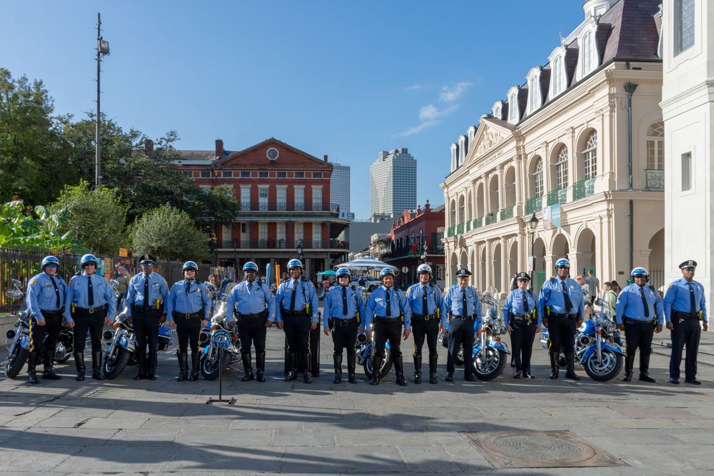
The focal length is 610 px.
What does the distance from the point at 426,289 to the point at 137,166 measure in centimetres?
3605

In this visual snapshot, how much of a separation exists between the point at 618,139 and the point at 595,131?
220cm

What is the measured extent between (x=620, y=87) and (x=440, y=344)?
15.0m

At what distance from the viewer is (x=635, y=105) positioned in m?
24.2

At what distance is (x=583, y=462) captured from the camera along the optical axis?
5.63m

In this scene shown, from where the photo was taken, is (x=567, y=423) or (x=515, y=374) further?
(x=515, y=374)

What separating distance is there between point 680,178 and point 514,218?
1611cm

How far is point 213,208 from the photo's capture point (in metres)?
50.7

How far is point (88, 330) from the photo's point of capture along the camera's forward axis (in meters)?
10.6

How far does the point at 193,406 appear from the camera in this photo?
7.84 m

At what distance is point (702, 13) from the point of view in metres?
17.4

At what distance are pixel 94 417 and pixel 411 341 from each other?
10838mm

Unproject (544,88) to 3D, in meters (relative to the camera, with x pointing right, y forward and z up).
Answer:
(9.87, 32.06, 7.86)

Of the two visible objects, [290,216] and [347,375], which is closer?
[347,375]

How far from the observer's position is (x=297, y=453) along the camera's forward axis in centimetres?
584

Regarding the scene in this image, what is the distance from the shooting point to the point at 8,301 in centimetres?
1325

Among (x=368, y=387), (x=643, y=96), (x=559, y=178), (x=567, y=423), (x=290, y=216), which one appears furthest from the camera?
(x=290, y=216)

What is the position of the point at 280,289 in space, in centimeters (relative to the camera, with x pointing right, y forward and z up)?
(-124, 987, -84)

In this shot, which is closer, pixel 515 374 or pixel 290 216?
pixel 515 374

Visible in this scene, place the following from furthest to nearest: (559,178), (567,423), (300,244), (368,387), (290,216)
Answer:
(290,216), (300,244), (559,178), (368,387), (567,423)

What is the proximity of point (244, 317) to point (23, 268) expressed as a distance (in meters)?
6.65

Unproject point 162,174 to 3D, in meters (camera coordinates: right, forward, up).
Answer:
(-13.83, 43.25, 4.55)

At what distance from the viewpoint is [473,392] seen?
9023mm
